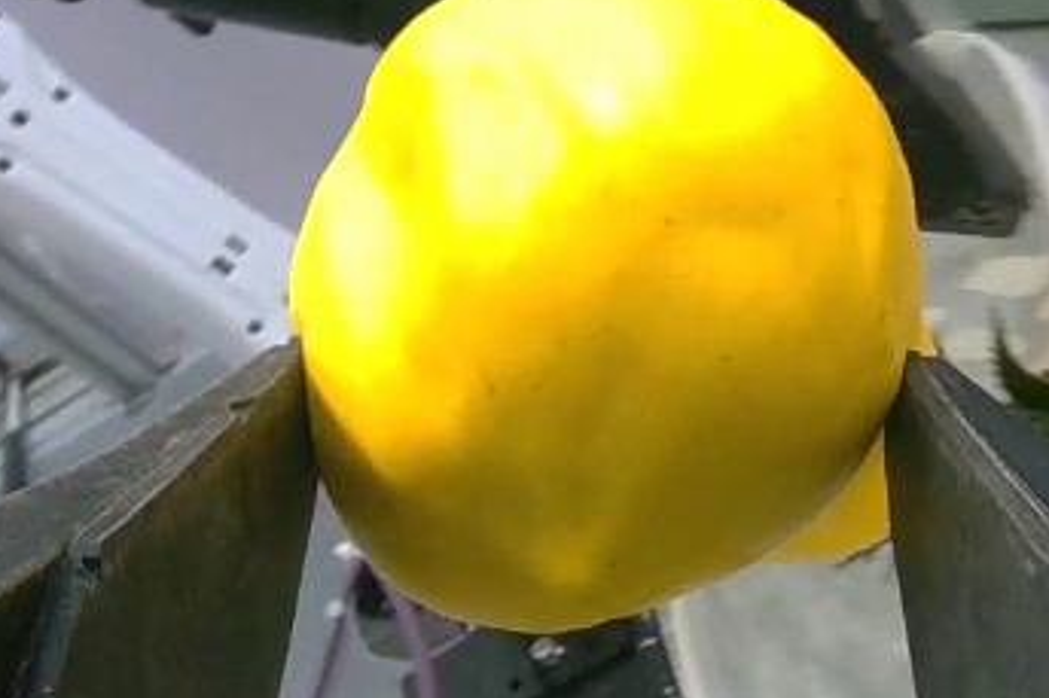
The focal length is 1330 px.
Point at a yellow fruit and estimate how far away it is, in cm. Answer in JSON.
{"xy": [608, 254], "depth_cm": 11.4}
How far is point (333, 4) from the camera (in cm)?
27.4
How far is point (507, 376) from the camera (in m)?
0.12
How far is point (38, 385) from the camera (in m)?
0.94
